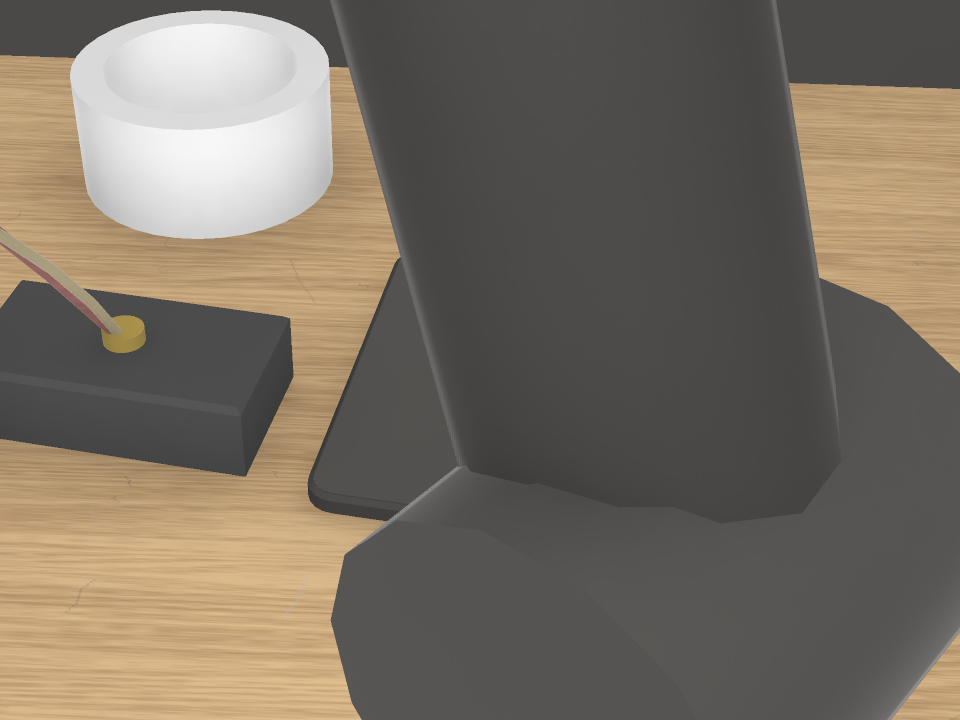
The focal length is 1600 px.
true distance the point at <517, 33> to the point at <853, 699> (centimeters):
12.6
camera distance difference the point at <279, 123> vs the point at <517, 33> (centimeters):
37.9
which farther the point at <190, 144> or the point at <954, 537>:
point at <190, 144>
